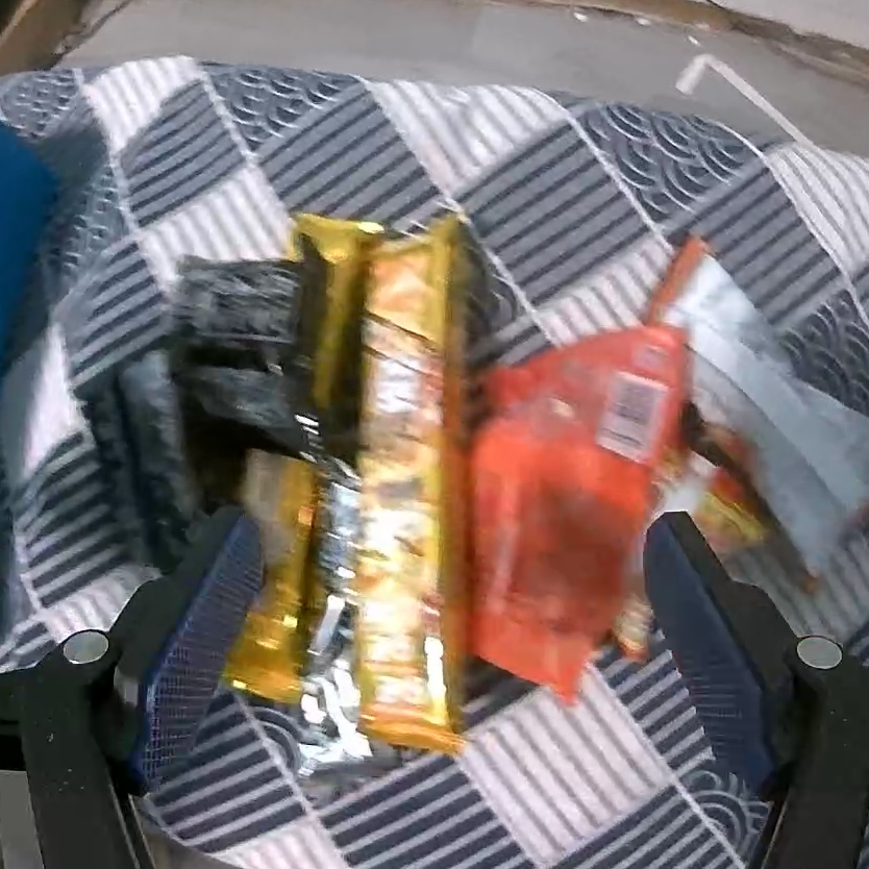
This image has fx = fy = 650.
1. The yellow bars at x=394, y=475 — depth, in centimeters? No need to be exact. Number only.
25
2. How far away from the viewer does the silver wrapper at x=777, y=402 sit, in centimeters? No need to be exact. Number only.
23
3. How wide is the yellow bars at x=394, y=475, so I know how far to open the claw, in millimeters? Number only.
40
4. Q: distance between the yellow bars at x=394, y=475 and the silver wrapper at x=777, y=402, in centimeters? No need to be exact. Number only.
16
